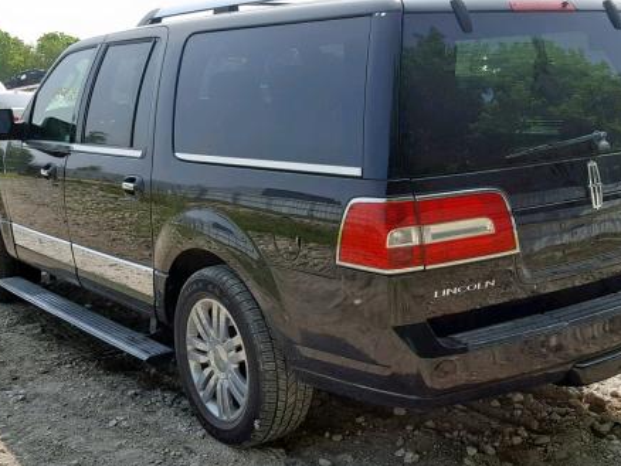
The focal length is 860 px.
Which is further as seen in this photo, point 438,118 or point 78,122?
point 78,122

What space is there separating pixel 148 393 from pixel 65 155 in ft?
4.91

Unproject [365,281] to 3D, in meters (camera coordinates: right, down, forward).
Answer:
(0.19, 0.17, 3.06)

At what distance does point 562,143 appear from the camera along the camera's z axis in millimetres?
3311

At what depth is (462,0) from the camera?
3.24 metres

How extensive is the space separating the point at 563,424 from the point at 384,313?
1547 mm

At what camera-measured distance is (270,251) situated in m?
3.50

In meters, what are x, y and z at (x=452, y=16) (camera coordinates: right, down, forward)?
(0.52, -0.80, 3.19)

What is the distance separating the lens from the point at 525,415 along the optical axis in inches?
163

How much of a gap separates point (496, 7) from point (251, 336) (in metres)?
1.66

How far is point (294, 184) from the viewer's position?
3.39 metres

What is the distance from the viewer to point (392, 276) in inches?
117

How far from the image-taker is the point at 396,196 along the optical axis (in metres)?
2.98

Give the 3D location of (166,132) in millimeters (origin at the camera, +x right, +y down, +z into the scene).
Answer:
(-693, -484, 4212)

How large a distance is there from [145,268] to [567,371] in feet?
7.24

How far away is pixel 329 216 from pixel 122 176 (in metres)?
1.69

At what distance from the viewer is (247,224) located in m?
3.63

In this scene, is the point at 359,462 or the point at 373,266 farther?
the point at 359,462

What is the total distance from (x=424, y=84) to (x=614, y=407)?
7.14ft

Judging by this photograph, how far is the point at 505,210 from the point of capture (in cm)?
311

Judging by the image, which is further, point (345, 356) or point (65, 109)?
point (65, 109)

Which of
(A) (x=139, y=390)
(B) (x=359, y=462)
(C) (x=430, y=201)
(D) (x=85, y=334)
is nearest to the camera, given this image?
(C) (x=430, y=201)

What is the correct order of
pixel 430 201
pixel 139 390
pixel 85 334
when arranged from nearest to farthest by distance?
pixel 430 201, pixel 139 390, pixel 85 334
